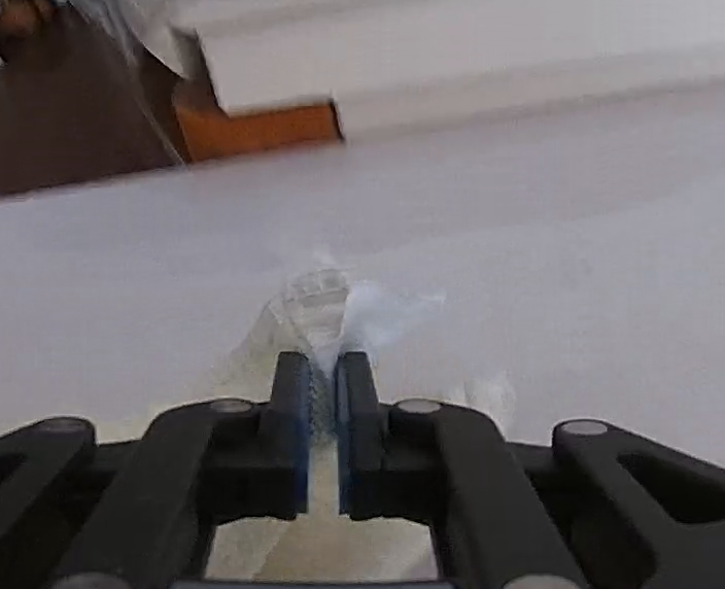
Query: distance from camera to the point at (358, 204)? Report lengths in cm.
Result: 30.2
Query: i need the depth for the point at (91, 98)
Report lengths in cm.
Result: 200.4
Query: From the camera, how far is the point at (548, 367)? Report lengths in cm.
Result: 22.3
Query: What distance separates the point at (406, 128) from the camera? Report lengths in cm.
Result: 33.6
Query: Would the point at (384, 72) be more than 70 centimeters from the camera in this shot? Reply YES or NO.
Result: NO
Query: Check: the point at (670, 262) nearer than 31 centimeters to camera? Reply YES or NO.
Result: YES
